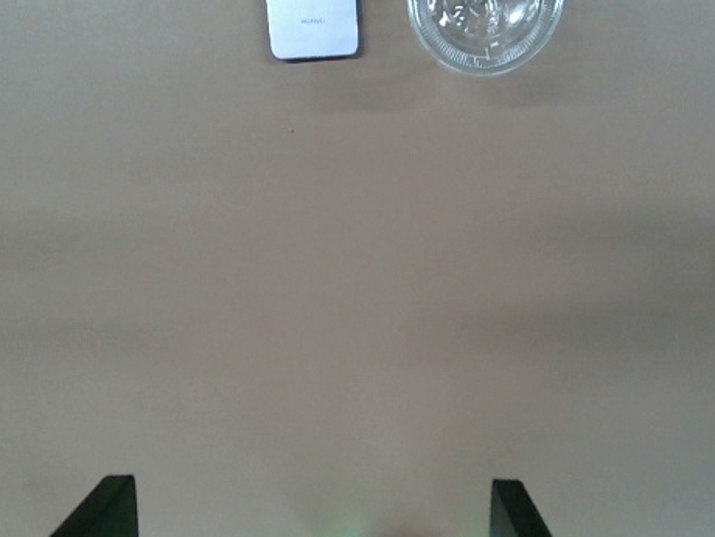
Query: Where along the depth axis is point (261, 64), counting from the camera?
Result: 53.1 cm
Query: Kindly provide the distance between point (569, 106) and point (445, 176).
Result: 12.4 cm
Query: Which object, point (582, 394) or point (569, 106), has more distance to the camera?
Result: Point (582, 394)
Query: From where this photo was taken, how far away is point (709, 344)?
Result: 59.5 cm
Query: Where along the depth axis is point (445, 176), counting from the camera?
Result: 55.5 cm
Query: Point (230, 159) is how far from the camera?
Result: 55.9 cm
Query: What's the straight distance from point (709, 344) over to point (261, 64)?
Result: 51.0 cm
